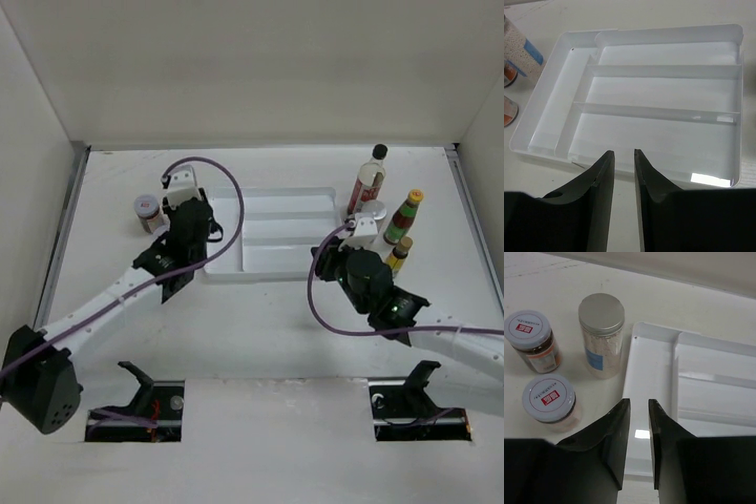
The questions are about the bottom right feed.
how far ahead of the gripper tips is the grey-lidded shaker at (x=601, y=335) along its axis
Answer in centimeters.
Approximately 12.6 centimetres.
Must the jaws be moved left so they line up with the grey-lidded shaker at (x=601, y=335)?
Yes.
